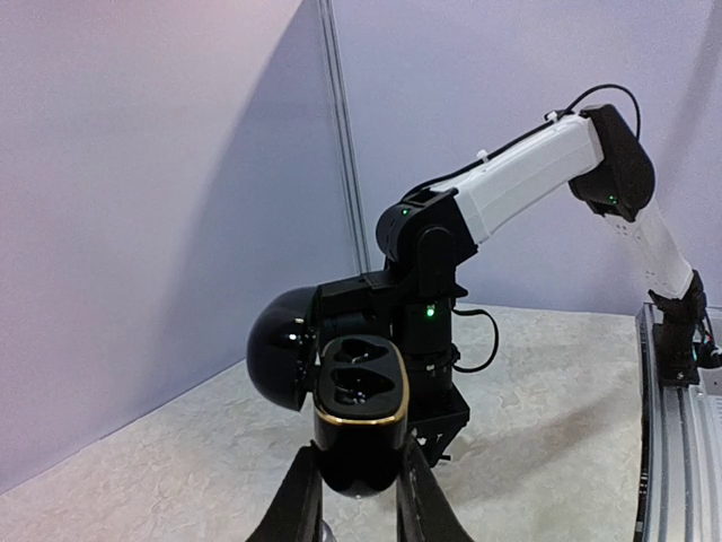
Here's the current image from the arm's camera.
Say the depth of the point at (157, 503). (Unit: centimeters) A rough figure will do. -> 37 cm
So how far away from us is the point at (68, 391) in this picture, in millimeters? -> 470 mm
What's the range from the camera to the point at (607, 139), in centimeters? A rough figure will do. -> 31 cm
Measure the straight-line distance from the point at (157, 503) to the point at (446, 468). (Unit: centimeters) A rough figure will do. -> 36 cm
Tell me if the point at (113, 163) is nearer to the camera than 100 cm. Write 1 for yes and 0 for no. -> 1
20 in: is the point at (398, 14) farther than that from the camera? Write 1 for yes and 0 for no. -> 1
